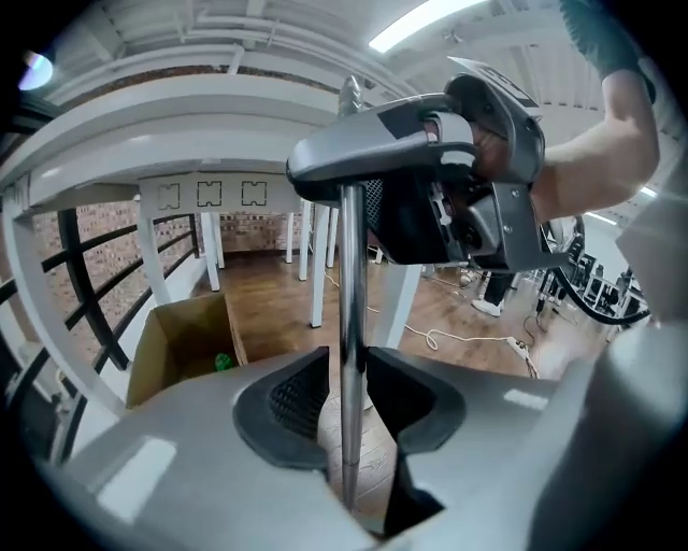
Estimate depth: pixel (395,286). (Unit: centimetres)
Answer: 32.8 centimetres
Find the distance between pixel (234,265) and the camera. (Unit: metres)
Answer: 1.500 metres
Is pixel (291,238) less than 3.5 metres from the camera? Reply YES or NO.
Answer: YES
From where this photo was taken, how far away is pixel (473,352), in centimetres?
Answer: 75.2 centimetres
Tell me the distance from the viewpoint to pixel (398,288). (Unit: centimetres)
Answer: 32.2 centimetres
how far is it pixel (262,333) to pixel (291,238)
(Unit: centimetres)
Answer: 123.2 centimetres
